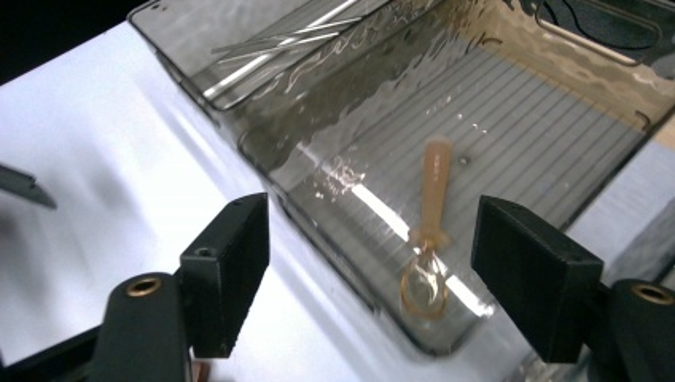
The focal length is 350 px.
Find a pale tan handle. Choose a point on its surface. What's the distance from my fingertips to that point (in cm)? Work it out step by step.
Where the fingertips would meet: pixel (364, 211), depth ~ 11.2 cm
Pale tan handle: pixel (430, 236), depth ~ 23.2 cm
Ahead = object depth - fingertip depth = 23.2 - 11.2 = 12.0 cm
Right of the fingertips ~ 5.4 cm
Down from the fingertips ~ 2.4 cm
Total distance = sqrt(ahead**2 + right**2 + down**2) = sqrt(12.0**2 + 5.4**2 + 2.4**2) = 13.4 cm
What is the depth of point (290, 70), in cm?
22.3
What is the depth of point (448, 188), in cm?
25.0
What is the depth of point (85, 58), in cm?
38.5
